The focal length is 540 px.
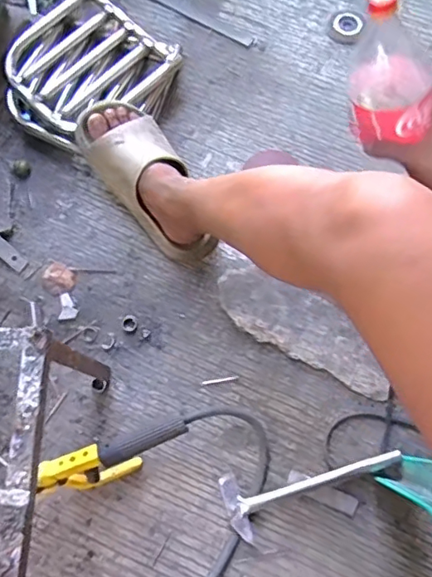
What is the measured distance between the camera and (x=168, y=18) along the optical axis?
990mm

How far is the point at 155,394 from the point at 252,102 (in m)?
0.535

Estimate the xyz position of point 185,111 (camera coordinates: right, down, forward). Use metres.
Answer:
(-0.055, -0.315, 0.937)

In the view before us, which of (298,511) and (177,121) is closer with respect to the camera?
(298,511)

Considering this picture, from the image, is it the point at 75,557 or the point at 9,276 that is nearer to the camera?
the point at 75,557

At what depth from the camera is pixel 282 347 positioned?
83.2 centimetres

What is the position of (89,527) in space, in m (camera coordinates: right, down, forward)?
(-0.179, 0.334, 0.769)

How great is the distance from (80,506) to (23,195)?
1.638 feet

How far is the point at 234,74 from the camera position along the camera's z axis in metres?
0.964

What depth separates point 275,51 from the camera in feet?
3.204

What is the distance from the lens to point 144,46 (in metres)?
0.901

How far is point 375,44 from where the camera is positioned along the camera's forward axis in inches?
37.51

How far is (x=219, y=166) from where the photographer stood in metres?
0.914

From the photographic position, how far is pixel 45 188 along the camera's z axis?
901mm

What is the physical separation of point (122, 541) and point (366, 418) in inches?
15.28

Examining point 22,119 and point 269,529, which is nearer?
point 269,529

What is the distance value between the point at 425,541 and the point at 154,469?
15.23 inches

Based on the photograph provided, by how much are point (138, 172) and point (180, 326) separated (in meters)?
0.247

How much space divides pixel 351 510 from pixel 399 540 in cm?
7.1

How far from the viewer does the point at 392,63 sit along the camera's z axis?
65.8 cm

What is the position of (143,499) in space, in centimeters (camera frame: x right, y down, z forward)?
(-10.5, 29.8, 78.0)
